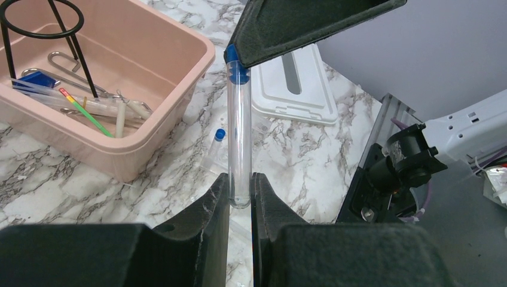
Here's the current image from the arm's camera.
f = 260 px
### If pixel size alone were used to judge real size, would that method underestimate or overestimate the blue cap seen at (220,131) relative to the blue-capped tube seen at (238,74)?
underestimate

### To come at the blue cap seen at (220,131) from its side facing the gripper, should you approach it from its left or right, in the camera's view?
right

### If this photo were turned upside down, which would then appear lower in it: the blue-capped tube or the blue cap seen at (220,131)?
the blue-capped tube

